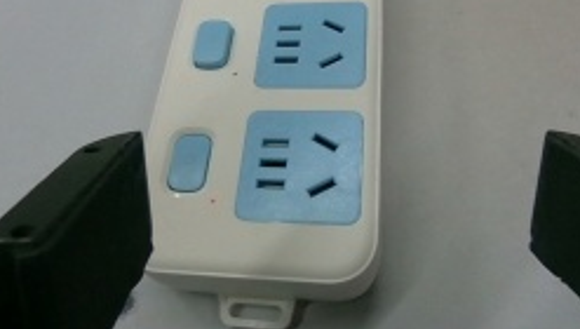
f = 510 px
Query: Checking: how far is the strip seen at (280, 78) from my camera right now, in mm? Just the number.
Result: 158
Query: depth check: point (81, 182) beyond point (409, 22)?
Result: No.
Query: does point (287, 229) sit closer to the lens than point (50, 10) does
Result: Yes.
